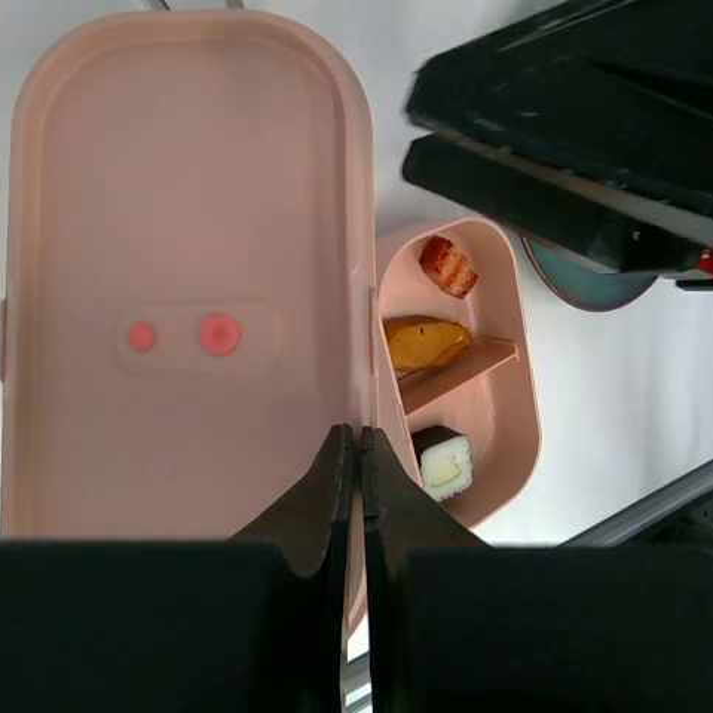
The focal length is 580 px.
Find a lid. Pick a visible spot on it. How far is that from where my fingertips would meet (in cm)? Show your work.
Where the fingertips would meet: pixel (361, 437), depth ~ 14.9 cm
Lid: pixel (186, 348), depth ~ 15.7 cm
Forward = object depth - fingertip depth = 15.7 - 14.9 = 0.8 cm
Right of the fingertips ~ -4.8 cm
Down from the fingertips ~ -2.3 cm
Distance = sqrt(forward**2 + right**2 + down**2) = sqrt(0.8**2 + (-4.8)**2 + (-2.3)**2) = 5.4 cm
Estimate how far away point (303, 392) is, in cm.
15.5
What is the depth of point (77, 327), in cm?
15.9
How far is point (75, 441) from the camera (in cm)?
15.8
